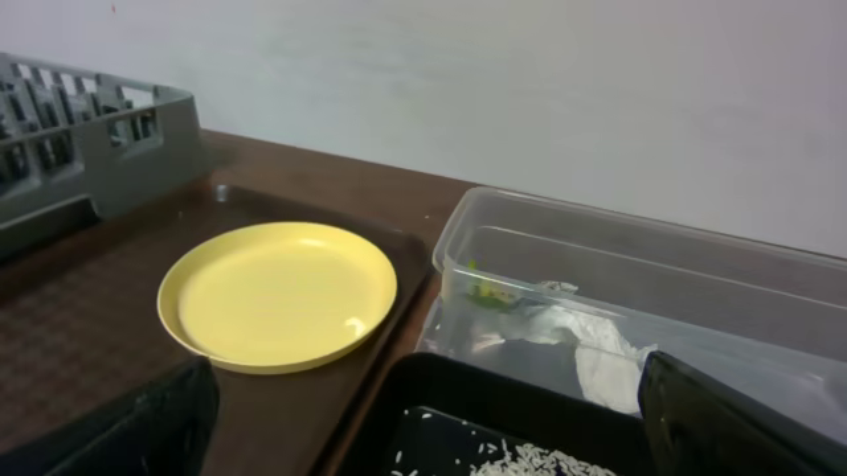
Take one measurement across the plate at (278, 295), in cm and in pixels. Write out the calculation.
True size ≈ 18.2 cm
Opposite edges: (158, 298), (393, 298)
Size in the image = 393 - 158 = 235 px
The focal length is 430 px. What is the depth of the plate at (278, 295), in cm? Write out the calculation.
Distance from the camera = focal length * true size / size in the image = 430 * 18.2 / 235 = 33.3 cm
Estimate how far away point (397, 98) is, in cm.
59.3
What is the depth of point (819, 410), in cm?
30.6
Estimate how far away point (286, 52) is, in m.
0.61
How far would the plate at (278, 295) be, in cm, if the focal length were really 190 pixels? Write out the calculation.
Distance from the camera = focal length * true size / size in the image = 190 * 18.2 / 235 = 14.7 cm
